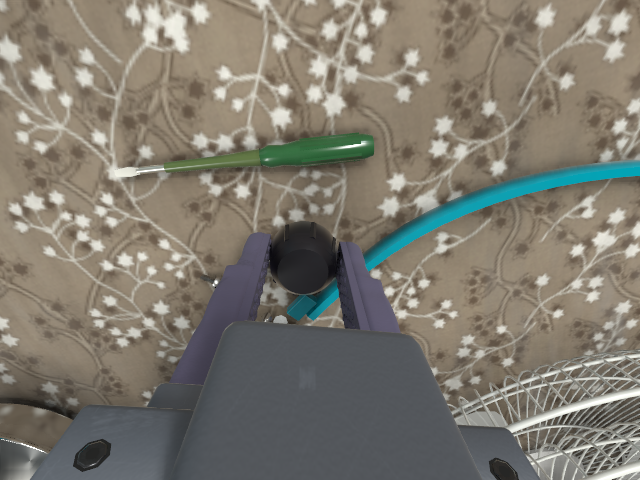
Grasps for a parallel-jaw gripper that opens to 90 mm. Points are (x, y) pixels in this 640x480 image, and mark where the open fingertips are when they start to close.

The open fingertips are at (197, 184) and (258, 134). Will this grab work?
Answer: No

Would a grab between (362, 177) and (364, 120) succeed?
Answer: No

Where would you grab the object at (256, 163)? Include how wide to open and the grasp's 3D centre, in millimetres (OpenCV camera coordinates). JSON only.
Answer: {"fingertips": [[240, 127], [248, 184]], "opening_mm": 31, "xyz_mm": [-42, -46, 174]}

